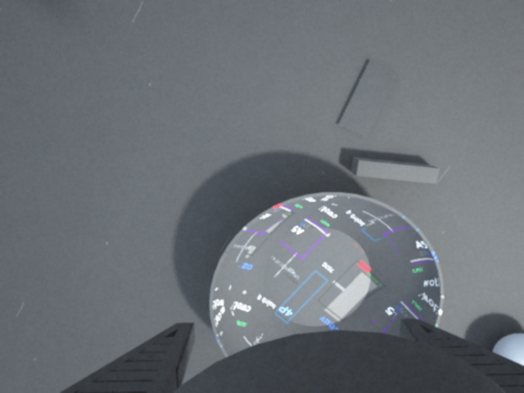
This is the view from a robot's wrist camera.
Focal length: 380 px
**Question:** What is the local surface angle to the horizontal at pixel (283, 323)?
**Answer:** Approximately 41°.

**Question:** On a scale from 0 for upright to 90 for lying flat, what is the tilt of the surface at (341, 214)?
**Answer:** Approximately 45°.

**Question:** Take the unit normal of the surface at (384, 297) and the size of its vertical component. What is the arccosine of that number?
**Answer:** Approximately 43°.

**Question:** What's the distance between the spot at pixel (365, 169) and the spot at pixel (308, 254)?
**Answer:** Approximately 10.1 cm.

